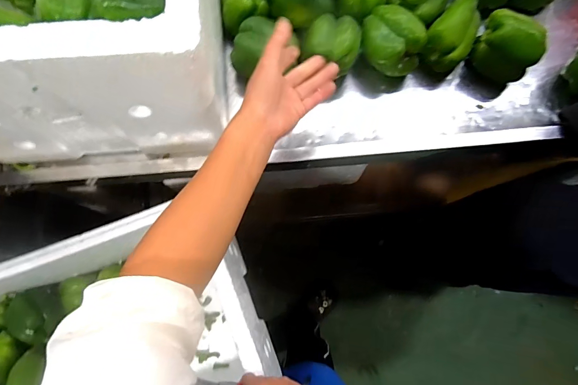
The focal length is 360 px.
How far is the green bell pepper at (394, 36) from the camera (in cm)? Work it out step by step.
Edge pixels: (394, 4), (394, 77)
Real size ≈ 10.6 cm
Apparent size = 77 - 4 = 73 px
Distance = focal length × real size / apparent size = 360 × 10.6 / 73 = 52.3 cm
